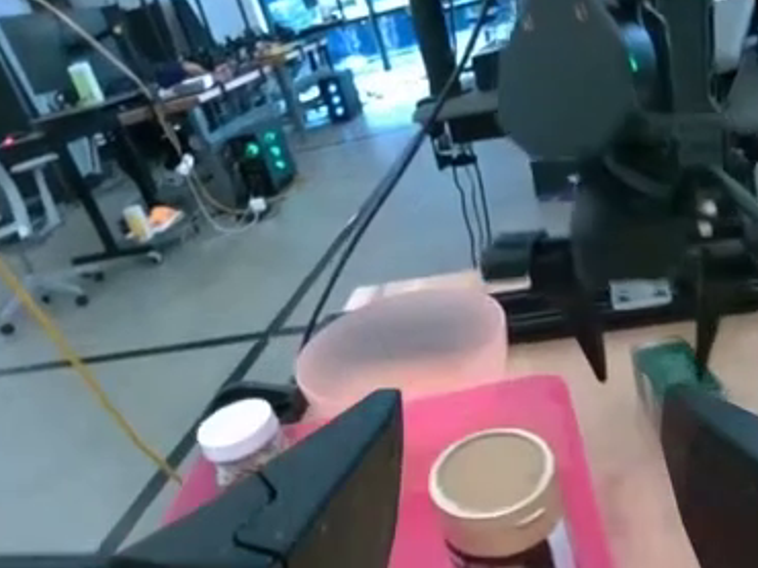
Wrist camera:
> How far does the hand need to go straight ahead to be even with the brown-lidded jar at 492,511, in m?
Still 0.130 m.
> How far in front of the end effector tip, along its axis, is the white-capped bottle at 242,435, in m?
Close to 0.233 m.
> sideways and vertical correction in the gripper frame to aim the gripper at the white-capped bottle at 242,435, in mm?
It's 140 mm left and 153 mm down.
